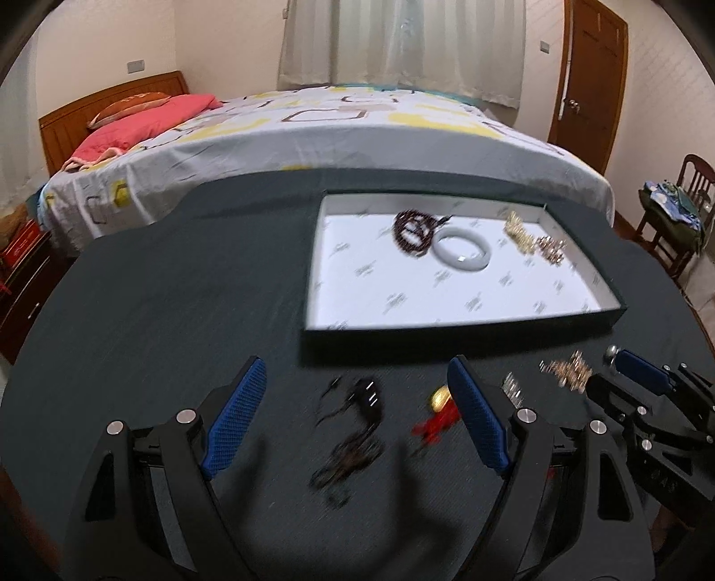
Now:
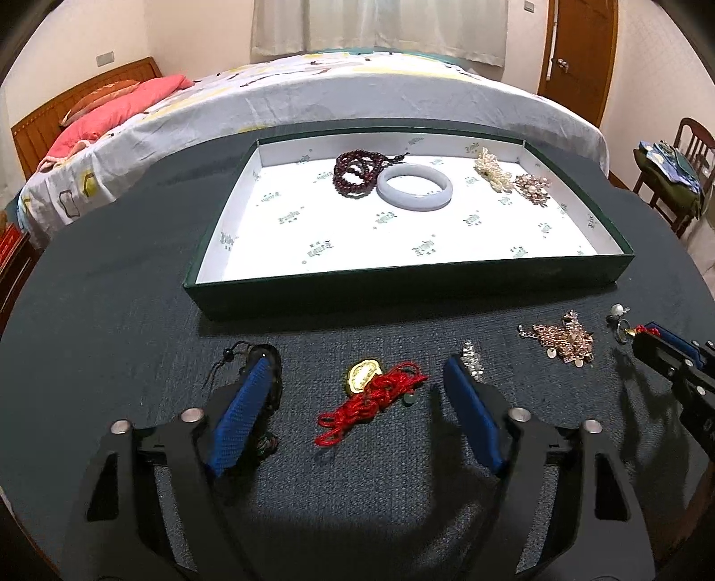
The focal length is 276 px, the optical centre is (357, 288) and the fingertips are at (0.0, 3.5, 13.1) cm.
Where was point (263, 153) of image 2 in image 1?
[328, 202]
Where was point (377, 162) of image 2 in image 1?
[429, 222]
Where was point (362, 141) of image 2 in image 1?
[415, 201]
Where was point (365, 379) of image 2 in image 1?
[443, 402]
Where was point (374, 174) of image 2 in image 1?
[429, 235]
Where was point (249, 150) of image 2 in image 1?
[319, 201]
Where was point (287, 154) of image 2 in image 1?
[349, 206]
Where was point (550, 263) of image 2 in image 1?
[564, 318]
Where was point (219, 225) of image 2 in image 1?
[313, 273]
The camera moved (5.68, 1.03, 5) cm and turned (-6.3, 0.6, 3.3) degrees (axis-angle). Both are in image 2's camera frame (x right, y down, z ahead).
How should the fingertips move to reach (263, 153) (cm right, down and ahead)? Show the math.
In image 1: (328, 202)
Lens distortion: too large to triangulate
Depth by eye: about 26.7 cm
Right of the camera: about -10.5 cm
Down from the camera: about -15.0 cm
From the fingertips = (right, down, depth) - fingertips = (-10.5, -15.0, 26.7) - (0.0, 3.5, 13.1) = (-10.5, -18.5, 13.6) cm
If I closed now, would that point be between the fingertips? no
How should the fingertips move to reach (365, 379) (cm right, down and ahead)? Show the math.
In image 1: (443, 402)
Lens distortion: too large to triangulate
Depth by eye: about 12.6 cm
Right of the camera = (x - centre x) * depth / focal length = (365 - 357) * 12.6 / 276 = 0.4 cm
Down from the camera = (y - centre y) * depth / focal length = (379 - 288) * 12.6 / 276 = 4.2 cm
From the fingertips = (right, down, depth) - fingertips = (0.4, 4.2, 12.6) - (0.0, 3.5, 13.1) = (0.4, 0.7, -0.5) cm
If I closed now, would that point be between the fingertips? yes
